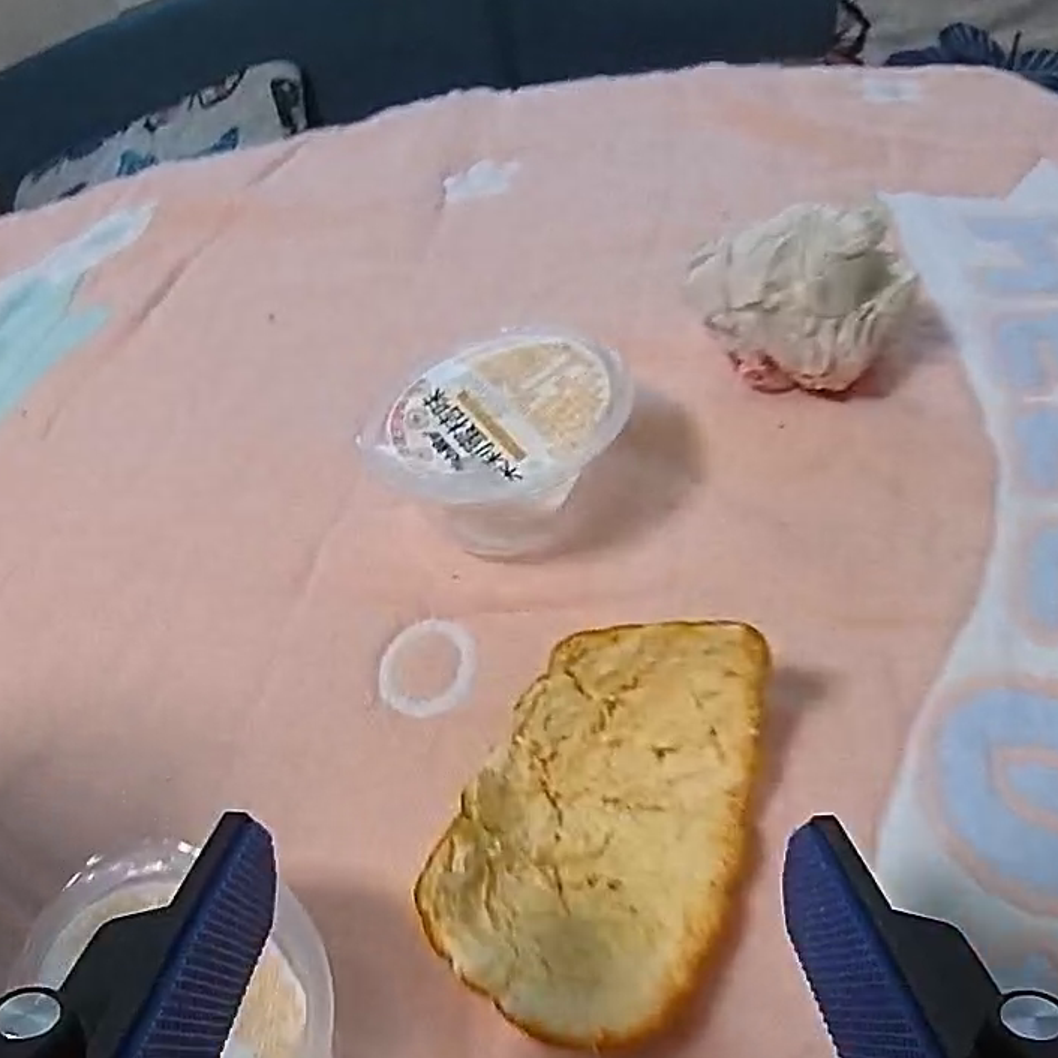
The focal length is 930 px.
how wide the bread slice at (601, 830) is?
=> 0.055m
